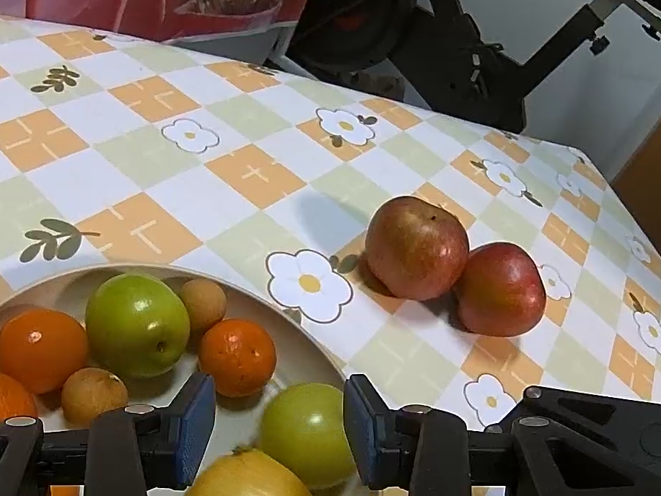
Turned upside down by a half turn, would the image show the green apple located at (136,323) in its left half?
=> No.
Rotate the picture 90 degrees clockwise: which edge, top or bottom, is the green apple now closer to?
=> Top.
